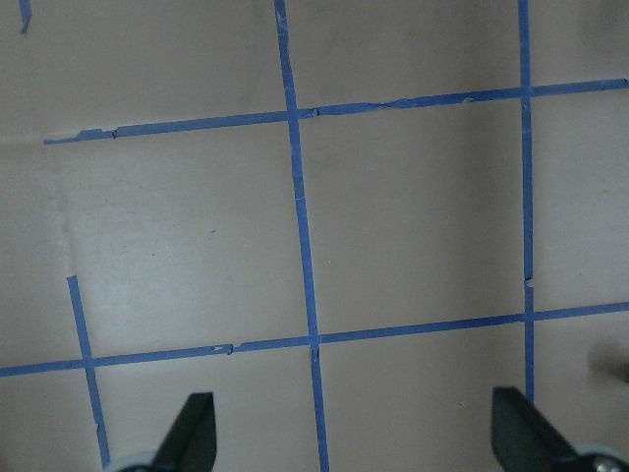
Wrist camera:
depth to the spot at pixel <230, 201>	47.0 cm
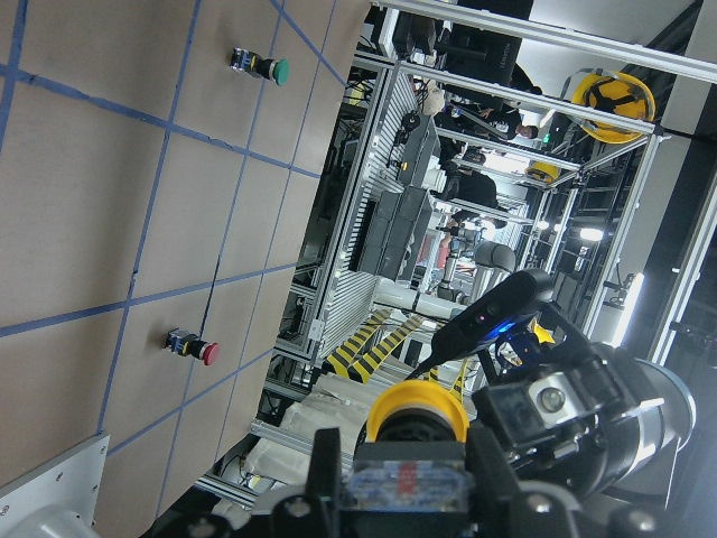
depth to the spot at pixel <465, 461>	14.9 cm
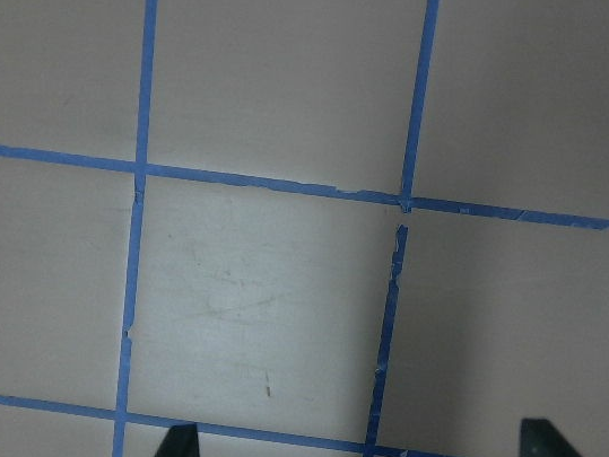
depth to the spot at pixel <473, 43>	44.9 cm
